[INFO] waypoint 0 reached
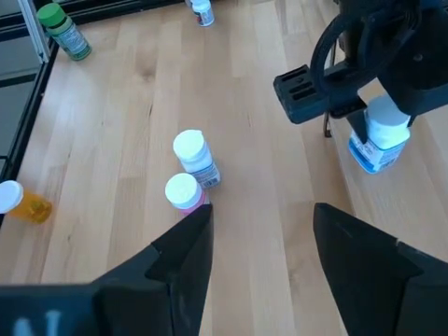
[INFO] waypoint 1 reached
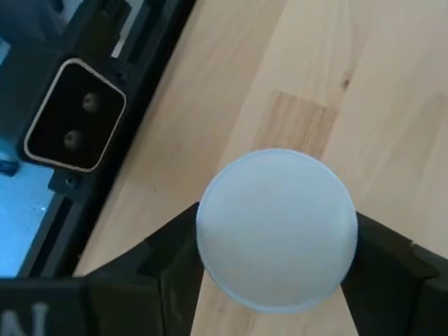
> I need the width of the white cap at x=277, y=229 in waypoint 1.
about 1.7 inches
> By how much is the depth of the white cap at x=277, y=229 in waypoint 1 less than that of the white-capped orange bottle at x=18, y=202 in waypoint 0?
12.5 inches
